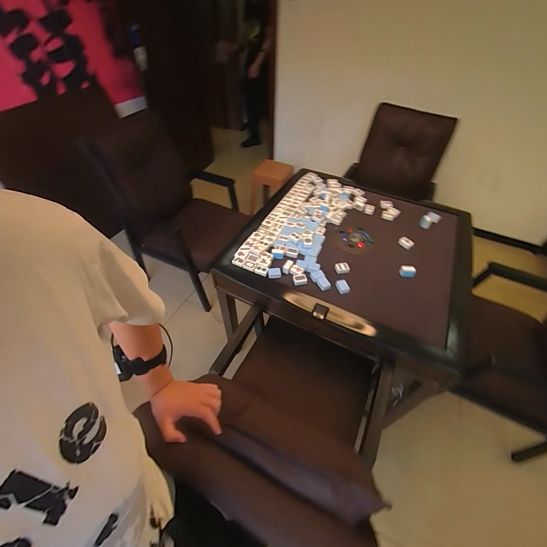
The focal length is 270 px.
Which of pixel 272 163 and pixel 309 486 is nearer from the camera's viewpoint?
pixel 309 486

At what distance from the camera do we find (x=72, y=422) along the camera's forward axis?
19.8cm

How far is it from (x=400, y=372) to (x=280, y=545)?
96.3 cm

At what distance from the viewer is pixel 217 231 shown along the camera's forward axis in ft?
5.652

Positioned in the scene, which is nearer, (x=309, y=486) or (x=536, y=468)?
(x=309, y=486)

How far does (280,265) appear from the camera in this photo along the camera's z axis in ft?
3.625

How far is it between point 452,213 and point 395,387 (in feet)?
3.132

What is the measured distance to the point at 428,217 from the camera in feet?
4.436

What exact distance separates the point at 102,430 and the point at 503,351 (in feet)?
5.062

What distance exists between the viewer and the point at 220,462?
50.2cm

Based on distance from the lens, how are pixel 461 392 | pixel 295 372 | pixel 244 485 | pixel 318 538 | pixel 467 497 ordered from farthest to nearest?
1. pixel 467 497
2. pixel 461 392
3. pixel 295 372
4. pixel 244 485
5. pixel 318 538

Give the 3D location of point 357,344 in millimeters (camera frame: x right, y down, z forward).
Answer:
(308, 256, 998)

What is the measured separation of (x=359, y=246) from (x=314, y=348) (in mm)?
502

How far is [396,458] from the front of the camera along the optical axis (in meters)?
1.331

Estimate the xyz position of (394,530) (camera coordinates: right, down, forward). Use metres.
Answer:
(0.498, 1.051, 1.122)

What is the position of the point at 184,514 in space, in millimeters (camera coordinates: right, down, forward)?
(-346, 940, 1071)

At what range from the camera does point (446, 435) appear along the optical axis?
1425mm

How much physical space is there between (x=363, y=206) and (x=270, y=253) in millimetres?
613

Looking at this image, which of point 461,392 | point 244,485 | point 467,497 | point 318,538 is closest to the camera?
point 318,538

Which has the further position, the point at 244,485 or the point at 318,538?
the point at 244,485

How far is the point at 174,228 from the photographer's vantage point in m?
1.531

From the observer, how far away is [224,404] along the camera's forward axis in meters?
0.573

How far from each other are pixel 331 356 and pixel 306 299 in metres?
0.279
